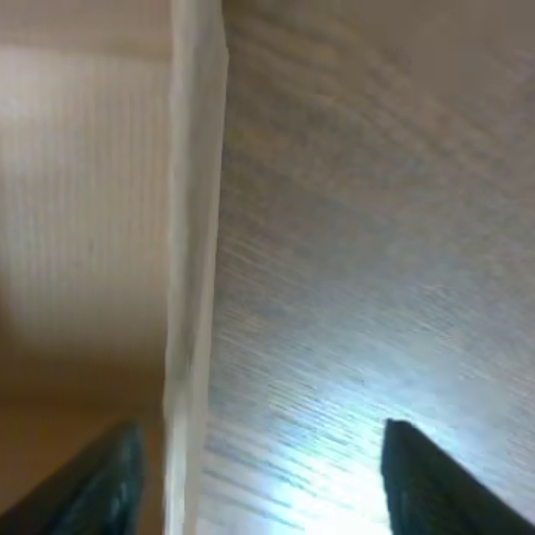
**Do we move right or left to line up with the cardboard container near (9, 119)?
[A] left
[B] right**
A

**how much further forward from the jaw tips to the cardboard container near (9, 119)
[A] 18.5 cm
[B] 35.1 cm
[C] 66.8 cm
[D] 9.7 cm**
D

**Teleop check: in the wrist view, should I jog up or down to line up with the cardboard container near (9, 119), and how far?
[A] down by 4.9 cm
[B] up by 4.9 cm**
B

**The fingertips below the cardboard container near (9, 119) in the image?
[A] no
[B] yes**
B

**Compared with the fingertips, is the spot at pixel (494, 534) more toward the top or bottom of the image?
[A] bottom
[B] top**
A

